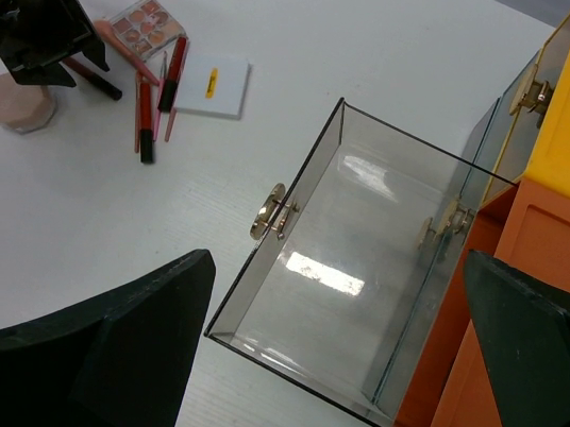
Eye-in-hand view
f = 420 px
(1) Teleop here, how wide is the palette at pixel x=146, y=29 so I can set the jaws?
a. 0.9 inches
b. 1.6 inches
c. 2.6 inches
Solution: c. 2.6 inches
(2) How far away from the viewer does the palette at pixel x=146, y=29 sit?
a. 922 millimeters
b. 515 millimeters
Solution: b. 515 millimeters
